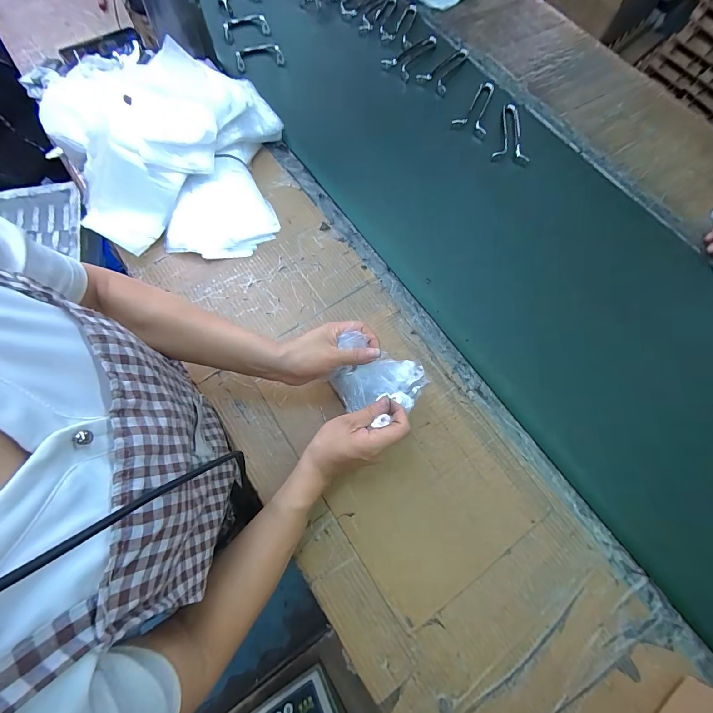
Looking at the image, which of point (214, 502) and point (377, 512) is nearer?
point (214, 502)

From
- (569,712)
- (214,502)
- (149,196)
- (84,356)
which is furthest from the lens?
(149,196)

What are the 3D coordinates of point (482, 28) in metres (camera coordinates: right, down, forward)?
(0.300, -0.785, 0.785)

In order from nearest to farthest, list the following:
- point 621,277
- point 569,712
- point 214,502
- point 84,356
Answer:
point 84,356 < point 214,502 < point 569,712 < point 621,277

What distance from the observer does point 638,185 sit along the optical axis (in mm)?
642

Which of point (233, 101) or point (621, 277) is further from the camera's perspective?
point (621, 277)

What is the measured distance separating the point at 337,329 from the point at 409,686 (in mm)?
419

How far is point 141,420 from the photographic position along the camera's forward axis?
241mm

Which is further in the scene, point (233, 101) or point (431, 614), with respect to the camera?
point (233, 101)

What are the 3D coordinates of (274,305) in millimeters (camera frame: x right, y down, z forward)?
(-131, -81, 522)

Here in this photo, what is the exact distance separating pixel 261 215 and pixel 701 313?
0.789 m

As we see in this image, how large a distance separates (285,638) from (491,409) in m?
0.994

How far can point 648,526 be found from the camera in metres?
0.534

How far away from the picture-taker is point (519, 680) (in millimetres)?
377

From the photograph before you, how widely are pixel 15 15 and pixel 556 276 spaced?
131.9 centimetres

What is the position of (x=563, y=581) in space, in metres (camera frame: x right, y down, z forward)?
(0.261, 0.283, 0.412)

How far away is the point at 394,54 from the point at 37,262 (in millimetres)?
843

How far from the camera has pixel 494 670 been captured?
0.378 meters

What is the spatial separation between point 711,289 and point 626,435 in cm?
29.5

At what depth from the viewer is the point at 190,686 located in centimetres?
27.1

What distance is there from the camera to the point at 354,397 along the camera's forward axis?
0.434m

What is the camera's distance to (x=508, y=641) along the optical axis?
0.387 meters

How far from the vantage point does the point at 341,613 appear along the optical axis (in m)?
0.390
